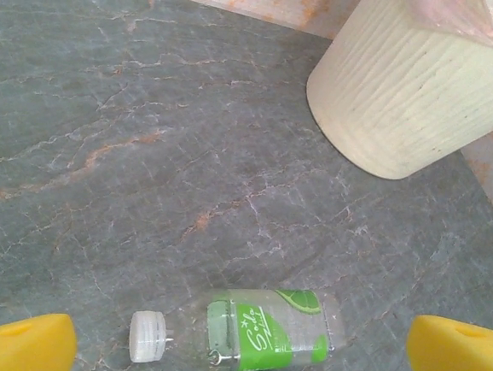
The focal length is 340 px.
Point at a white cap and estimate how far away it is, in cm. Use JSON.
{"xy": [148, 329], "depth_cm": 21.3}
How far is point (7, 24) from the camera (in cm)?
32.4
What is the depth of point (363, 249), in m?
0.394
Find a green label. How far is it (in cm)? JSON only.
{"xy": [263, 342], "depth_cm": 22.8}
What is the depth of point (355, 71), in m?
0.398
